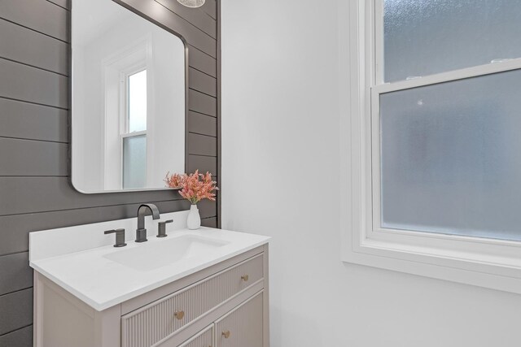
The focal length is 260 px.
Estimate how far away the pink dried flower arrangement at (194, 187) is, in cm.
139.7
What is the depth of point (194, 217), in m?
1.426
